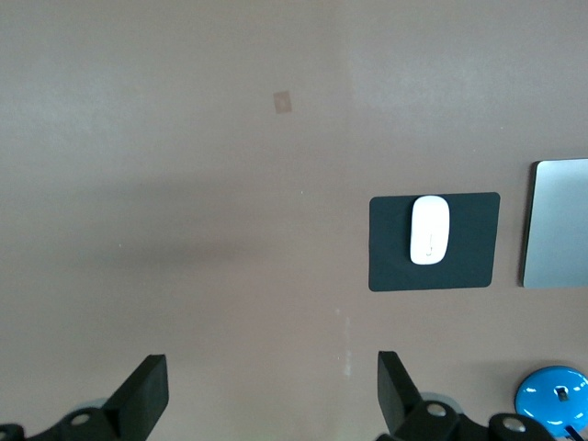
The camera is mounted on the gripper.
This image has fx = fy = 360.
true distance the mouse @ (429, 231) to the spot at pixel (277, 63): 343 mm.
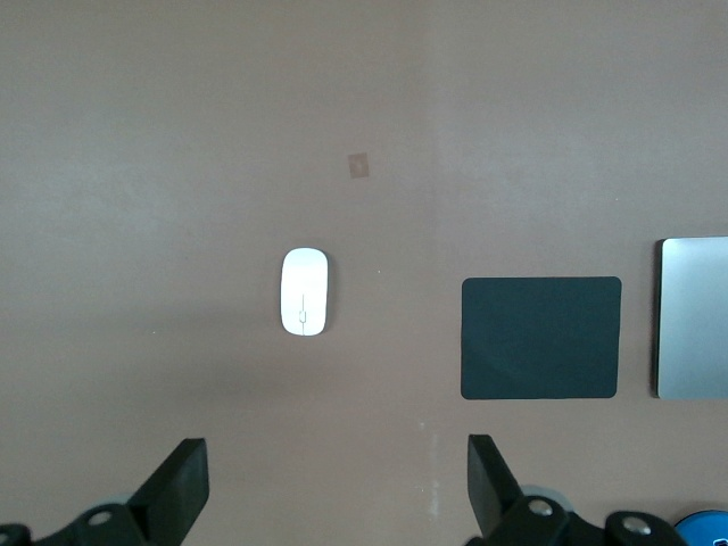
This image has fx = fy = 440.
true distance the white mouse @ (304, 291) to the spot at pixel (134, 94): 330 mm.
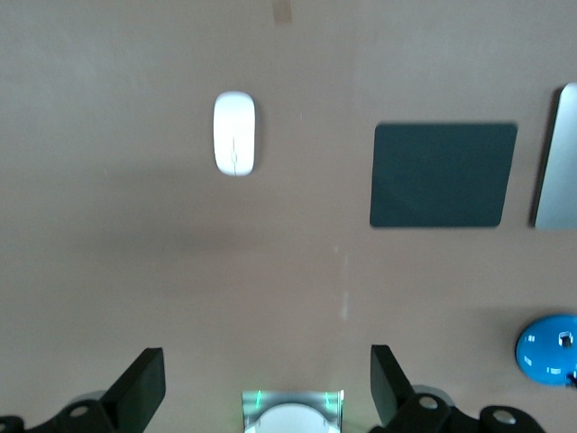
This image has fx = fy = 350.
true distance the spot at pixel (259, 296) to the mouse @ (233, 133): 273 mm.
